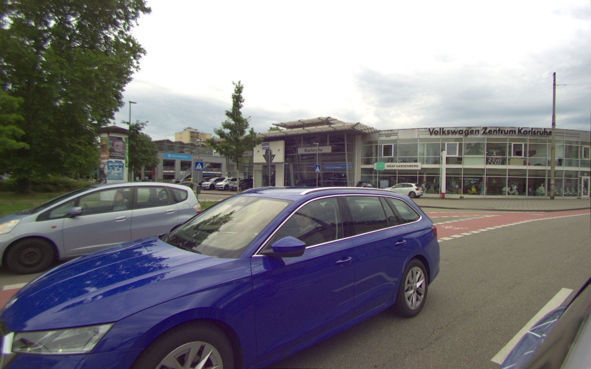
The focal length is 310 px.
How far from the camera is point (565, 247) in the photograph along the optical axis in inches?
293

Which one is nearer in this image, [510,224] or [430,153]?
[510,224]

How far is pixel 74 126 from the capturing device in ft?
78.4

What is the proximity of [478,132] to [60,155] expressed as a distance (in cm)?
3740

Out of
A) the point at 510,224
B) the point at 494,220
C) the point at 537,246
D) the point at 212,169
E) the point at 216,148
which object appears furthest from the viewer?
the point at 212,169

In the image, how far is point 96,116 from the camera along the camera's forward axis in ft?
79.1

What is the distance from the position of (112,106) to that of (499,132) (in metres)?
36.5

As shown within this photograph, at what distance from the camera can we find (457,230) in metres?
10.2

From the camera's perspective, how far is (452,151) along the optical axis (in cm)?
3611

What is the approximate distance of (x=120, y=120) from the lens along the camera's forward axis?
23.2 m

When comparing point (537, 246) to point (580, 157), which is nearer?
point (537, 246)

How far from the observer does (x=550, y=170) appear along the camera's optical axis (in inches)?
1249

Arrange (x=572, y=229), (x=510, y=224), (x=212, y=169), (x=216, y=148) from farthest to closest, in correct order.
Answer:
(x=212, y=169) > (x=216, y=148) > (x=510, y=224) > (x=572, y=229)

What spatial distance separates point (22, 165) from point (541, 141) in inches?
1792

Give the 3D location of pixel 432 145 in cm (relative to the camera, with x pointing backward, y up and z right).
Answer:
(-3551, 395, 1643)

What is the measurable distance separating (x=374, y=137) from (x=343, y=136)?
5126mm

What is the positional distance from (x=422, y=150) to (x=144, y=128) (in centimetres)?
2784

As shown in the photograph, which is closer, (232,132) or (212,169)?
(232,132)

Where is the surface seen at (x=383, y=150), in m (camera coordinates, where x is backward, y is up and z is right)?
(-39.99, 3.89, 12.07)

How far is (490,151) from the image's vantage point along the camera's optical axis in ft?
106

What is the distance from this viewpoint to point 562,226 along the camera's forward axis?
11.6 m

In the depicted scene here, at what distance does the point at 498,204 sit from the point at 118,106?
3249 cm

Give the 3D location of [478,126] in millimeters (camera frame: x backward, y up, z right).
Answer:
(-31680, 5470, 19379)
